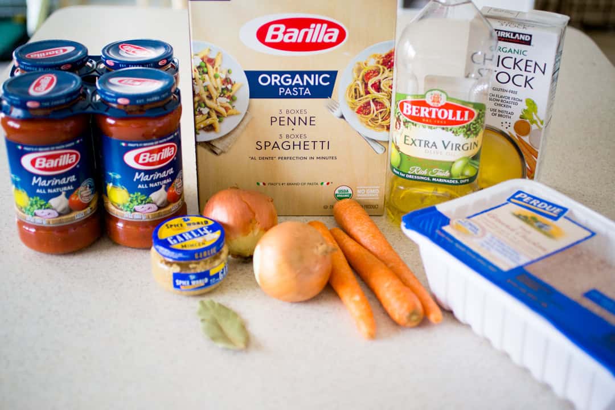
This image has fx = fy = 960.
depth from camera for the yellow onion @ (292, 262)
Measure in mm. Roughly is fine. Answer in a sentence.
The yellow onion @ (292, 262) appears at a camera distance of 840 mm.
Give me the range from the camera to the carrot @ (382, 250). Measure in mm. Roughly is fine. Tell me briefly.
The camera is separated from the carrot @ (382, 250) by 921 mm.
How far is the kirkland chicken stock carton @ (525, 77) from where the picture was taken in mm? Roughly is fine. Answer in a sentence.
The distance between the camera and the kirkland chicken stock carton @ (525, 77) comes out to 954 mm.
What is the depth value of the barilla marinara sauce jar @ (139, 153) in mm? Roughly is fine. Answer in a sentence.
The distance between the lens and the barilla marinara sauce jar @ (139, 153) is 869 mm.
